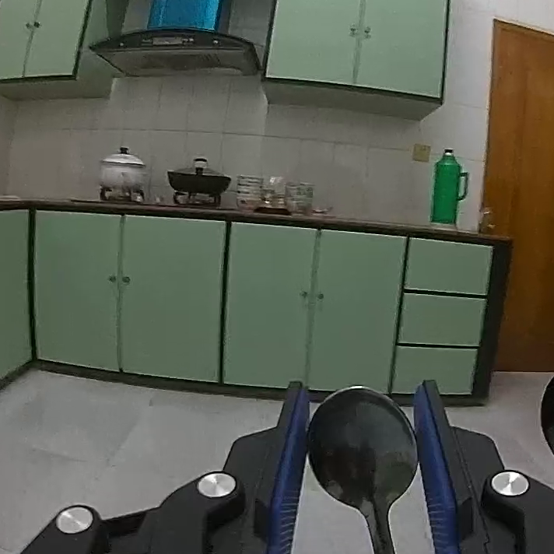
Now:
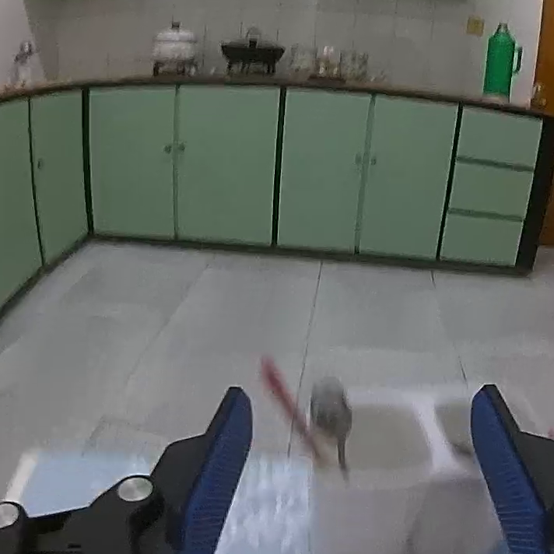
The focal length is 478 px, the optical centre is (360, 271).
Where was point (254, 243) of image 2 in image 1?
[199, 380]
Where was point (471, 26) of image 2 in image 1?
[417, 153]
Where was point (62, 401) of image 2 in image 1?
[1, 535]
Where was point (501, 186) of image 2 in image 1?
[452, 315]
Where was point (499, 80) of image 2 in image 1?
[446, 207]
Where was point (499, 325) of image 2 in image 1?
hidden
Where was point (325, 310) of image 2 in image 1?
hidden
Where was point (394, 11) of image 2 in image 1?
[340, 139]
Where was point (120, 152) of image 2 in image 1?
[64, 278]
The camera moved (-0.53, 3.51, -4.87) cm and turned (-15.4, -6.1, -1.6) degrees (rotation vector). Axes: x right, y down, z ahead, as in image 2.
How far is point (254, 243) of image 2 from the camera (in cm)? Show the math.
In image 1: (199, 380)
Lens distortion: too large to triangulate
Estimated depth ≈ 211.3 cm
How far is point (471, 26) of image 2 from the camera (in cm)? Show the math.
In image 1: (417, 153)
Lens distortion: too large to triangulate
Estimated depth ≈ 221.7 cm
